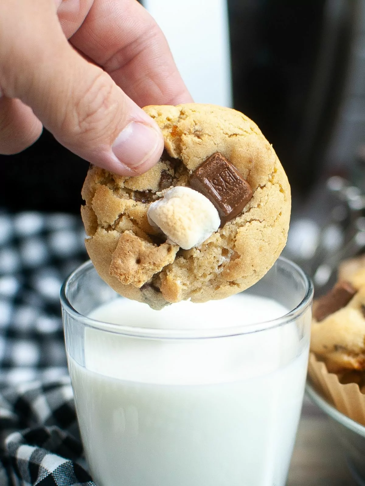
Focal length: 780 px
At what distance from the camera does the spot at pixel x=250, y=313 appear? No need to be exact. 11 inches
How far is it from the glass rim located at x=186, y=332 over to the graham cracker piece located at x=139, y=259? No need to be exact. 1 inch
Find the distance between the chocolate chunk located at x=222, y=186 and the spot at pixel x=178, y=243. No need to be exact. 1 inch
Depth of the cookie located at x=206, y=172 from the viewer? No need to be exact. 10 inches
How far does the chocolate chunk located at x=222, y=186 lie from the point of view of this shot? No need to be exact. 10 inches
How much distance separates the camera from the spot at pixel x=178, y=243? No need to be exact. 10 inches
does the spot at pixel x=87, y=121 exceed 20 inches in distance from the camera Nope
